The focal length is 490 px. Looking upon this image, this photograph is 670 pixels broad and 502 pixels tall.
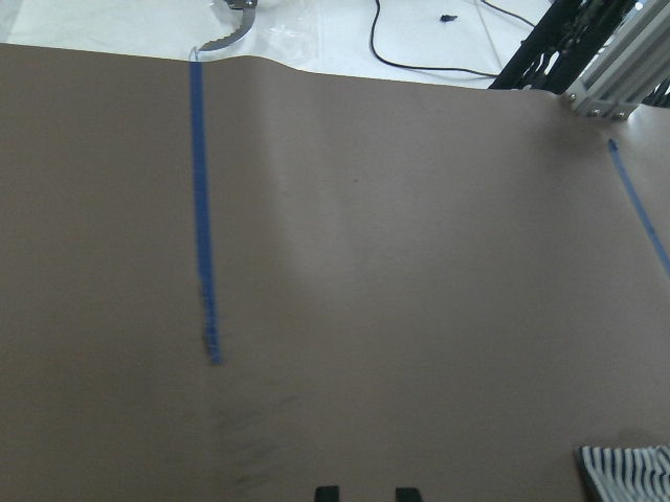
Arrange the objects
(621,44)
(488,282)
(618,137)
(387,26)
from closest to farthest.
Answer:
(488,282)
(621,44)
(618,137)
(387,26)

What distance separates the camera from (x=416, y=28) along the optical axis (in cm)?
67.1

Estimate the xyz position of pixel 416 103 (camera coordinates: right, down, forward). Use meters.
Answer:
(0.075, -0.140, 0.451)

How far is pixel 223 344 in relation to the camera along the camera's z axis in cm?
30.9

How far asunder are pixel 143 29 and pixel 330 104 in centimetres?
27.3

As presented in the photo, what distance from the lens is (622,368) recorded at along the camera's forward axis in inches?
14.54

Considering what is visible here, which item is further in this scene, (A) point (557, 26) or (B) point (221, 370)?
(A) point (557, 26)

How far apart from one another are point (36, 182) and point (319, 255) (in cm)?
19.9

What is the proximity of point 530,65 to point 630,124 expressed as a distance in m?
0.134

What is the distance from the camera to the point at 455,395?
33.0 centimetres

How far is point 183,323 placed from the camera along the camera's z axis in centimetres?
30.9

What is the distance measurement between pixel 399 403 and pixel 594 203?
0.275 m

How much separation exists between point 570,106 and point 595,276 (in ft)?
0.627

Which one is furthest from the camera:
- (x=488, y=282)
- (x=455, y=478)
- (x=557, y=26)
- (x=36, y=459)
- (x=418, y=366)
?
(x=557, y=26)

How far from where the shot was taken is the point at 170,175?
0.355 meters

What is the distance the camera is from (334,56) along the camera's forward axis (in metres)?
0.605

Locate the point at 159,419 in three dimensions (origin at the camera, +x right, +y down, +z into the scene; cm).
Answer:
(-10.2, 9.6, 28.2)

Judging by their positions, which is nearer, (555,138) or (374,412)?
(374,412)

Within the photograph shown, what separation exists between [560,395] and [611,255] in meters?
0.148

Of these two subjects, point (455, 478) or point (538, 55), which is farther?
point (538, 55)

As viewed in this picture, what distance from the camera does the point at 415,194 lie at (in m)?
0.402

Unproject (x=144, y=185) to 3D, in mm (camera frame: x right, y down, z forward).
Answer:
(-136, -49, 347)

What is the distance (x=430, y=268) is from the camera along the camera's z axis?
372 mm
